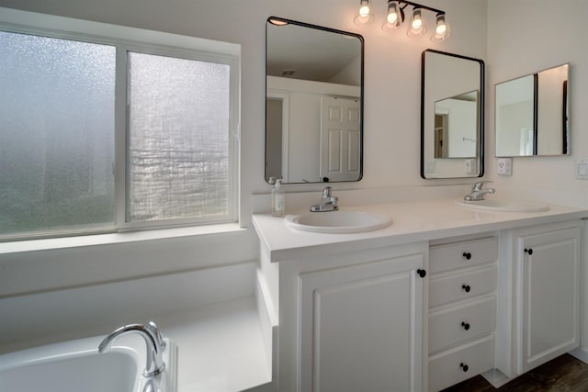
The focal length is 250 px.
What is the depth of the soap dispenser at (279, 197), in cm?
127.8
